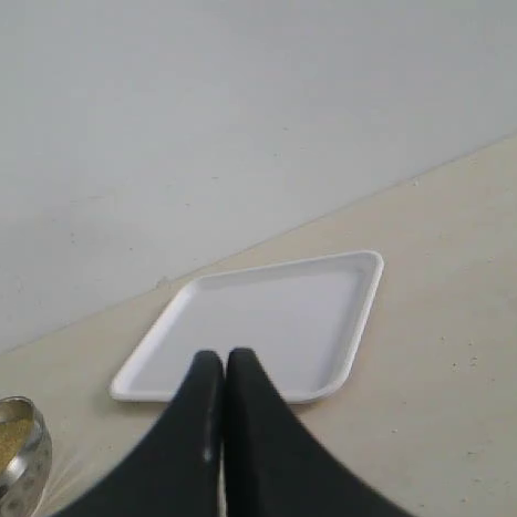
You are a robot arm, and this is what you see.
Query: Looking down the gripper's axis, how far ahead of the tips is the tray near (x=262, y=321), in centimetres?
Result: 37.9 centimetres
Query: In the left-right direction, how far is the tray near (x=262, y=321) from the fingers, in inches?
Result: 1.6 inches right
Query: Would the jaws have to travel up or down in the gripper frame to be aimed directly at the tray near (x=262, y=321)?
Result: down
